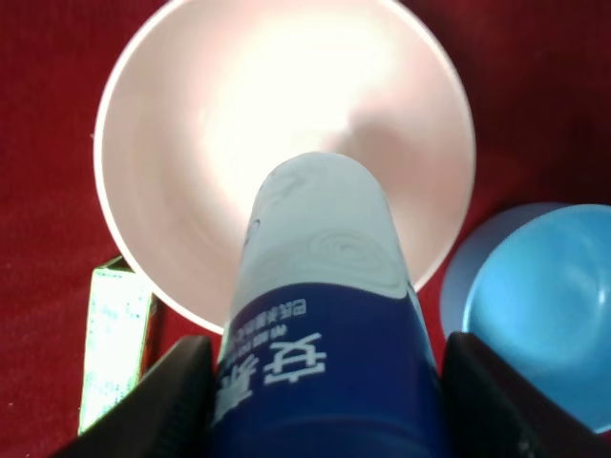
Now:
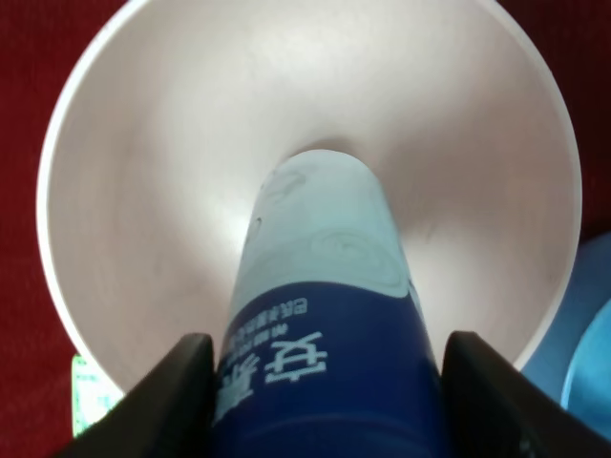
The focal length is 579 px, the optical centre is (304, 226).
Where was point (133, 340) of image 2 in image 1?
[149, 237]
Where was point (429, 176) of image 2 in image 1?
[377, 152]
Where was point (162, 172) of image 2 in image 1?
[177, 128]
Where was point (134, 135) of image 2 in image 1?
[160, 96]
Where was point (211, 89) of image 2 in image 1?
[218, 70]
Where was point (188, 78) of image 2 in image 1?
[202, 60]
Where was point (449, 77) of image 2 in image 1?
[393, 75]
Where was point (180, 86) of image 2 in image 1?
[196, 65]
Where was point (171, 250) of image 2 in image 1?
[178, 188]
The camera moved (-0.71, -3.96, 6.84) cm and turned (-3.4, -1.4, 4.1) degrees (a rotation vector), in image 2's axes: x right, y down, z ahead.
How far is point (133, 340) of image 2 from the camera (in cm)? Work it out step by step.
Match in image 1: (149, 237)
Lens distortion: small
Without the rotation = (149, 237) rotated by (3.4, 1.4, -4.1) degrees = (164, 213)
Shift in y = 213 - 340 = -127 px
Pixels from centre = 213 - 226 = -13 px
Depth = (focal length * move down - pixels from centre * move ahead) / shift = (579 * (-3.96) - (-13) * 6.84) / (-127) = (-2292.84 - (-88.92)) / (-127) = -2203.92 / (-127) = 17.4 cm
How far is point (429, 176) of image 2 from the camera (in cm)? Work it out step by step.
Match in image 1: (377, 152)
Lens distortion: small
Without the rotation = (377, 152) rotated by (3.4, 1.4, -4.1) degrees = (385, 111)
Shift in y = 111 - 176 = -65 px
Pixels from centre = 111 - 226 = -115 px
Depth = (focal length * move down - pixels from centre * move ahead) / shift = (579 * (-3.96) - (-115) * 6.84) / (-65) = (-2292.84 - (-786.6)) / (-65) = -1506.24 / (-65) = 23.2 cm
